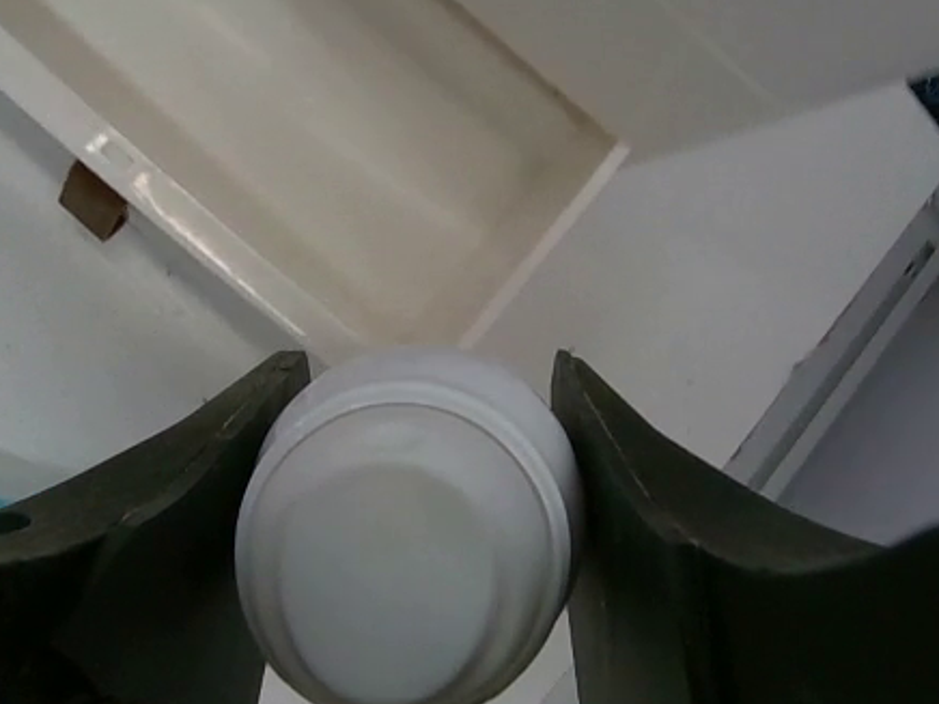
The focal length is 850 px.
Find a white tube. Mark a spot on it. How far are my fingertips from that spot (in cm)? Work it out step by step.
Where the fingertips would meet: pixel (428, 373), depth ~ 14.9 cm
White tube: pixel (405, 547), depth ~ 9.2 cm
Ahead = object depth - fingertip depth = 9.2 - 14.9 = -5.7 cm
Right of the fingertips ~ 0.0 cm
Down from the fingertips ~ 1.3 cm
Total distance = sqrt(ahead**2 + right**2 + down**2) = sqrt((-5.7)**2 + 0.0**2 + 1.3**2) = 5.8 cm
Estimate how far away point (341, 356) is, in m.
0.264
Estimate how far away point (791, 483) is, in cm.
43.6
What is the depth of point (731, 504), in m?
0.084
